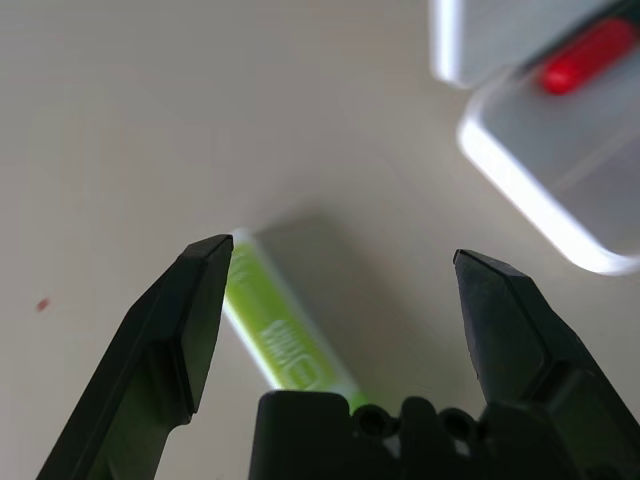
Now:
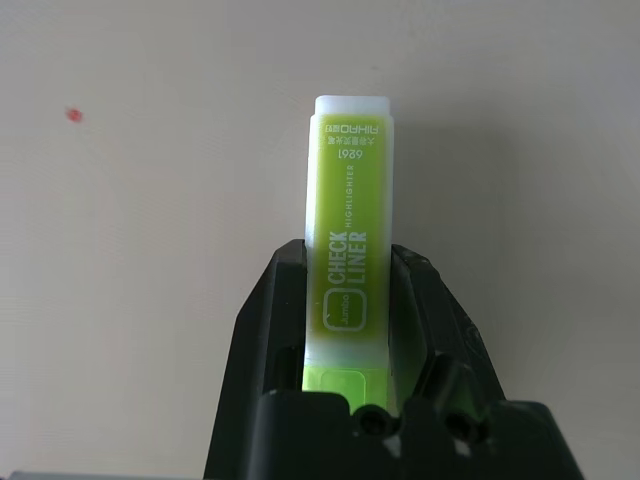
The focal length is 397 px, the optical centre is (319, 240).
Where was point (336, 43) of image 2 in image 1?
[216, 186]
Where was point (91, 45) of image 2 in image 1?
[46, 251]
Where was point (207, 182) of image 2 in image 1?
hidden
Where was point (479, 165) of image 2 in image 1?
[346, 232]
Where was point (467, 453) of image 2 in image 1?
on the gripper
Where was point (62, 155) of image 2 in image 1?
[41, 340]
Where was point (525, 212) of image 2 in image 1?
[392, 253]
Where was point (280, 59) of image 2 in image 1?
[180, 211]
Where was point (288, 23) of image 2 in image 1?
[179, 185]
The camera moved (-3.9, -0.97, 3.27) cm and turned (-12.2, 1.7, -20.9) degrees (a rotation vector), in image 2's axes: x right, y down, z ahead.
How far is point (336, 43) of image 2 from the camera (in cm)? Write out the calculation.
Match in image 1: (216, 186)
Lens distortion: small
Corrected for the turn = (216, 186) rotated by (12.2, -1.7, 20.9) degrees = (241, 58)
Disparity in x = 241 - 336 = -95 px
Pixels from centre = 241 - 319 = -78 px
Depth = (focal length × move right - pixels from centre × move ahead) / disparity = (397 × (-3.9) - (-78) × 3.27) / (-95) = (-1548.3 - (-255.06)) / (-95) = -1293.24 / (-95) = 13.6 cm
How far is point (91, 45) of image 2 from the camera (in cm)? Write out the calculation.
Match in image 1: (46, 251)
Lens distortion: small
Corrected for the turn = (46, 251) rotated by (12.2, -1.7, 20.9) degrees = (47, 59)
Disparity in x = 47 - 91 = -44 px
Pixels from centre = 47 - 319 = -272 px
Depth = (focal length × move right - pixels from centre × move ahead) / disparity = (397 × (-3.9) - (-272) × 3.27) / (-44) = (-1548.3 - (-889.44)) / (-44) = -658.86 / (-44) = 15.0 cm
